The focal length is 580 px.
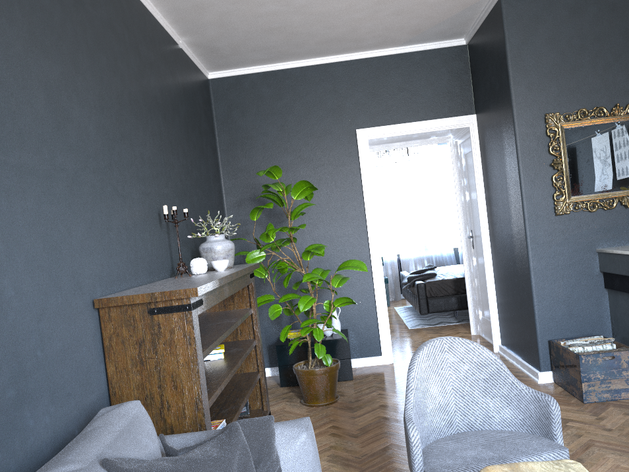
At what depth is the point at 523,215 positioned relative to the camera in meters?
4.48

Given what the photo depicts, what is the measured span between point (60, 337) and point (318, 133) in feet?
12.7

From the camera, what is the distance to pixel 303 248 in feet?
18.7

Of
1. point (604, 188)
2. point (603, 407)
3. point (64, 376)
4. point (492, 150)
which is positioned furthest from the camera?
point (492, 150)

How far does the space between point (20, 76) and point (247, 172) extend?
359 centimetres

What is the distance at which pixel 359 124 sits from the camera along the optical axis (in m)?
5.65

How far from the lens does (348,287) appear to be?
5.67 metres

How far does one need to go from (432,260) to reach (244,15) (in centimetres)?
666

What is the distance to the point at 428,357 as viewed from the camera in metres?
2.53

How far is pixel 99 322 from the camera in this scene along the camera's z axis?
101 inches

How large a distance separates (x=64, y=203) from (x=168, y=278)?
1243 millimetres

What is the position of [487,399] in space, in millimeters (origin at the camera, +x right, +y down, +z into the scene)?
(752, 712, 2535)

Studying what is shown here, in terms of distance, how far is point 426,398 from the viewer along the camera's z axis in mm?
2471

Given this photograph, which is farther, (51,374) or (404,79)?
(404,79)

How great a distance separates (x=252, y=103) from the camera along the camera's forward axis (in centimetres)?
569

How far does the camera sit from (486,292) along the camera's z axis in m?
6.07

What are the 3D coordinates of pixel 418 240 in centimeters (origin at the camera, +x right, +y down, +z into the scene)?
(179, 8, 1013)

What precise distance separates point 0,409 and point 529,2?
4.37m

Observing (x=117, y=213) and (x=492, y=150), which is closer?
(x=117, y=213)

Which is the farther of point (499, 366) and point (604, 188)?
point (604, 188)

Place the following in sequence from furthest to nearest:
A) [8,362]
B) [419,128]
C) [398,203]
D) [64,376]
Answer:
[398,203]
[419,128]
[64,376]
[8,362]

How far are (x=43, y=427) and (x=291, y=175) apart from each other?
3965 mm

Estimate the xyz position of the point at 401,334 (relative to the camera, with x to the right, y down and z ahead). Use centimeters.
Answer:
(105, 119, 704)
